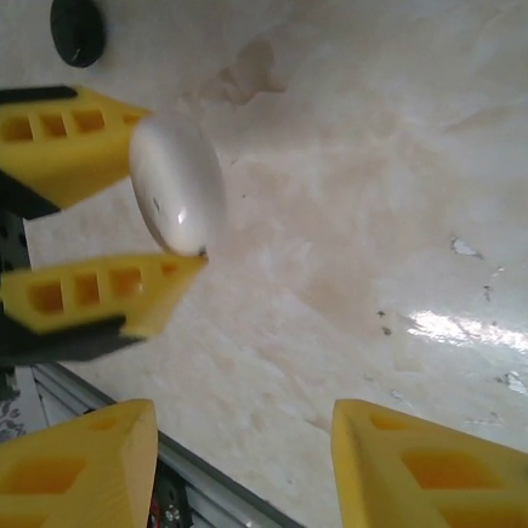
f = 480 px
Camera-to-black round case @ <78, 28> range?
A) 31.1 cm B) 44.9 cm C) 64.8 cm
A
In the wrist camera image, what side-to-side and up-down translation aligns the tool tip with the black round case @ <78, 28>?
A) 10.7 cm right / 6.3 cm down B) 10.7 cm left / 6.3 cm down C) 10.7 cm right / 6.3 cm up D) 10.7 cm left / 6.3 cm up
D
